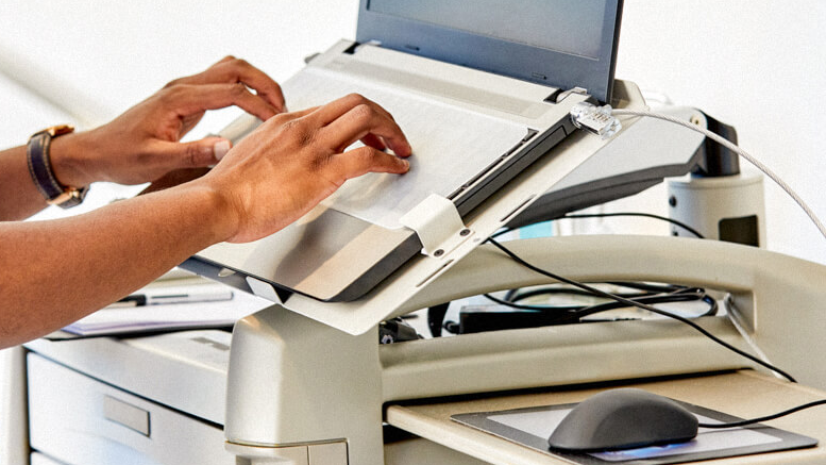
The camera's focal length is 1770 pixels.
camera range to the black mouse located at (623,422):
1.23m.
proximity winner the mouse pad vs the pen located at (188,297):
The mouse pad.
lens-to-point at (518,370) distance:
1.44m.
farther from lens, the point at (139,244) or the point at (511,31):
The point at (511,31).
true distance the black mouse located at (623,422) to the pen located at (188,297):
0.72m.
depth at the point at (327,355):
1.39m.
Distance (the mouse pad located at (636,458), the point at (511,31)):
0.42m.
